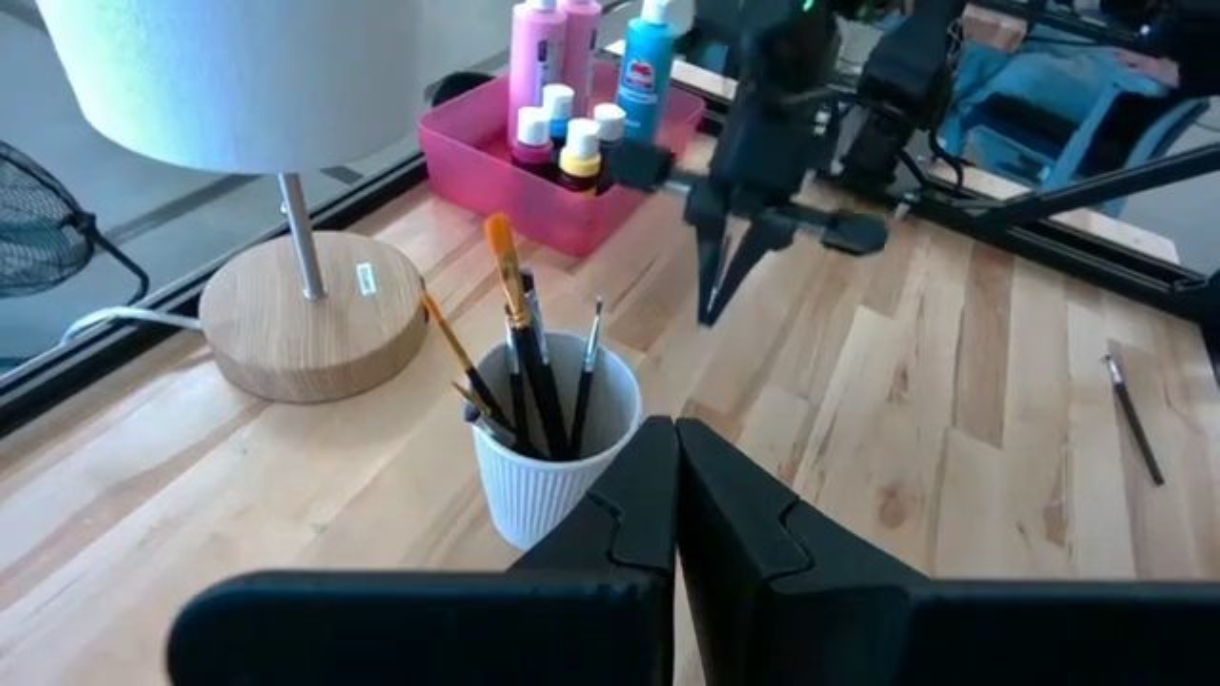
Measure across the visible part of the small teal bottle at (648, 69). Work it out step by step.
True span: about 4.8 cm
Edge pixels: (621, 65), (670, 73)
Span in the image = sqrt((670 - 621)^2 + (73 - 65)^2) = 50 px
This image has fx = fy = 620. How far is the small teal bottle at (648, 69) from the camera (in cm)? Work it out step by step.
Distance = focal length * true span / span in the image = 620 * 4.8 / 50 = 59.5 cm
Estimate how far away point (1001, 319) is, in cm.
57.9
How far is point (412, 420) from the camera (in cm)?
39.9
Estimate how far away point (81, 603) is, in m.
0.30
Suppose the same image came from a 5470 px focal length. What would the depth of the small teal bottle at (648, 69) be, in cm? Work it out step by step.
Distance = focal length * true span / span in the image = 5470 * 4.8 / 50 = 525.1 cm
